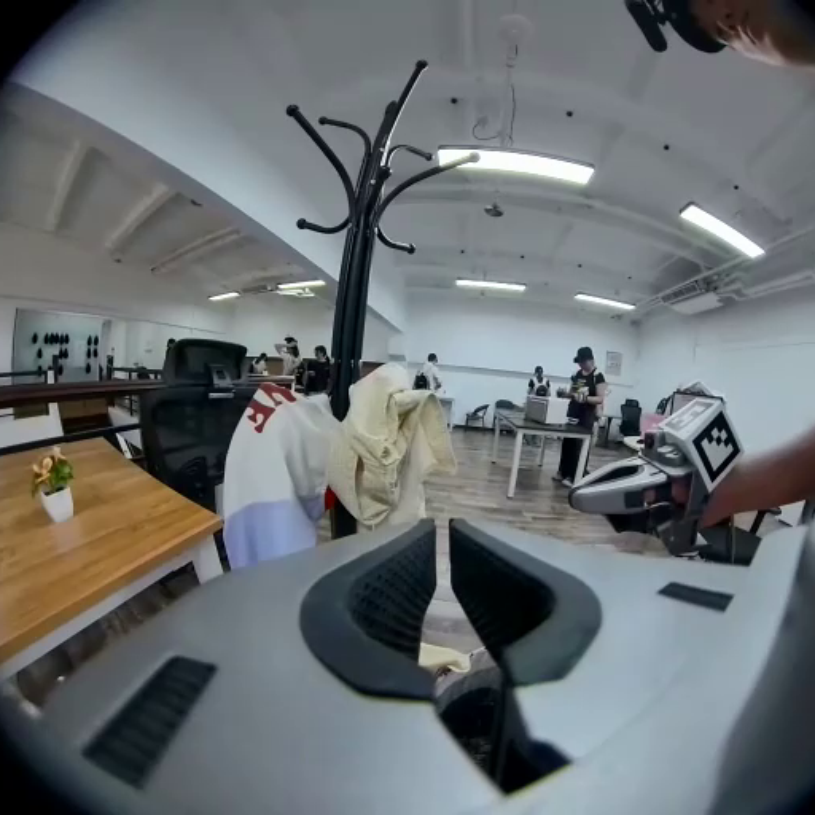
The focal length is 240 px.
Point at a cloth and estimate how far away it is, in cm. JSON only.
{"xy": [392, 440], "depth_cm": 31.8}
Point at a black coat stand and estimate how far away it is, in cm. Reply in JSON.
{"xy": [349, 301], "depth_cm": 36.6}
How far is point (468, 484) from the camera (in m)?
2.508
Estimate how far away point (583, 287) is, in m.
4.028
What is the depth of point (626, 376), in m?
4.718
